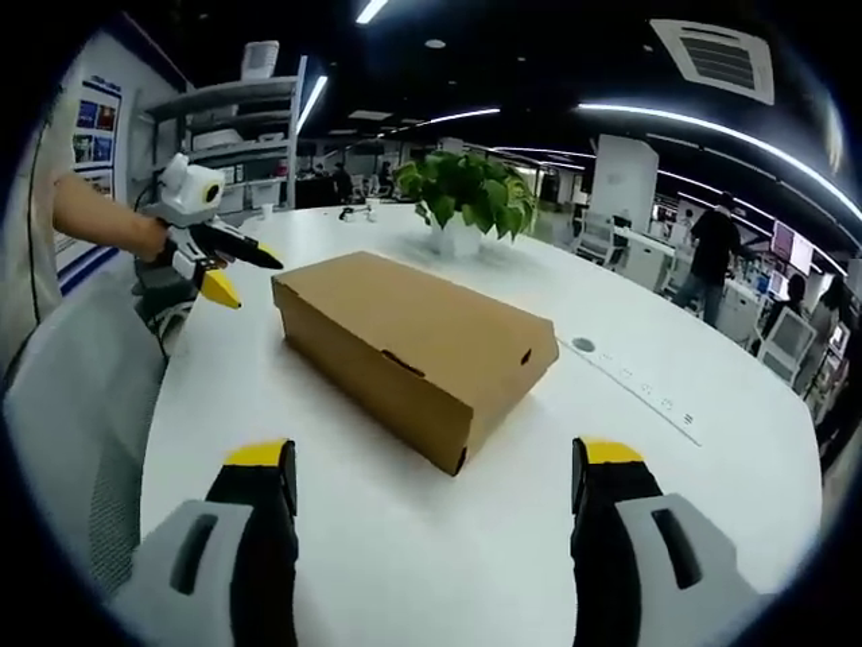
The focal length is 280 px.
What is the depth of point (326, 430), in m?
0.24
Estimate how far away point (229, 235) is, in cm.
28.3
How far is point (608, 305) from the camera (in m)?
0.56
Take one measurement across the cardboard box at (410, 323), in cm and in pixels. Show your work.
True span ≈ 16.3 cm
Edge pixels: (350, 395), (447, 280)
Span in pixels = √((447 − 350)² + (395 − 280)²) = 150 px
